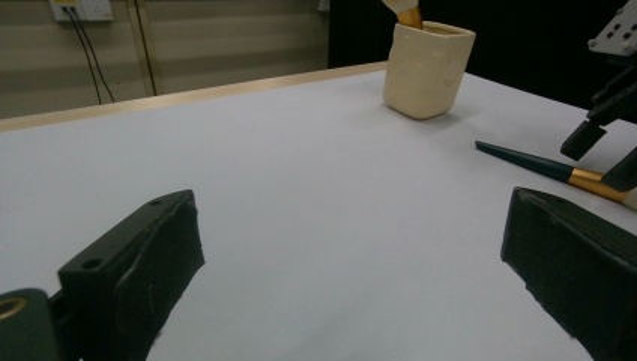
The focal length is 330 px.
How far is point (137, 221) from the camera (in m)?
0.07
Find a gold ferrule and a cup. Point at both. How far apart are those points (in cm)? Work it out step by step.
Gold ferrule: at (585, 178), depth ≈ 32.3 cm
Cup: at (430, 51), depth ≈ 38.6 cm
Gap across the image ≈ 20.1 cm
Depth gap = 38.6 - 32.3 = 6.3 cm
Straight-line distance = √(gap across the image² + depth gap²) = √(20.1² + 6.3²) = 21.1 cm
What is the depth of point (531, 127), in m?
0.45
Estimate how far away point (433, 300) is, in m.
0.21
